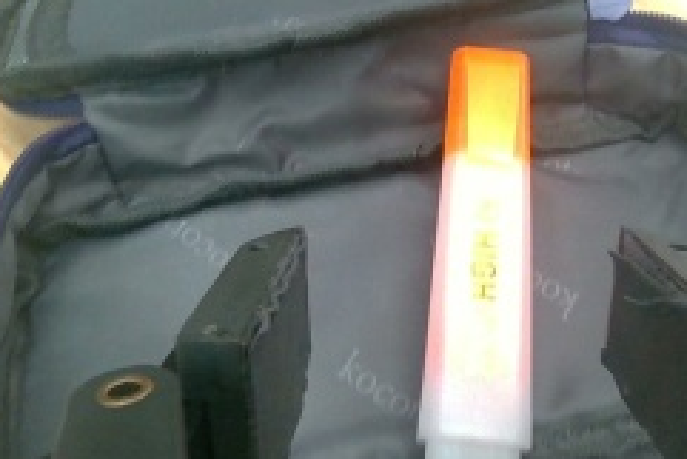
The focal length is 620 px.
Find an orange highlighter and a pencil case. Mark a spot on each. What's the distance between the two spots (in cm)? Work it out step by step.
Orange highlighter: pixel (477, 420), depth ≈ 13.7 cm
Pencil case: pixel (238, 47), depth ≈ 17.9 cm
Difference across the image ≈ 11.5 cm
Depth difference = 17.9 − 13.7 = 4.2 cm
Total distance = √(difference across the image² + depth difference²) = √(11.5² + 4.2²) = 12.2 cm
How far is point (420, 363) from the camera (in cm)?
16.1
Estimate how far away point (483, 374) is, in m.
0.141
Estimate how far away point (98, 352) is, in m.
0.159
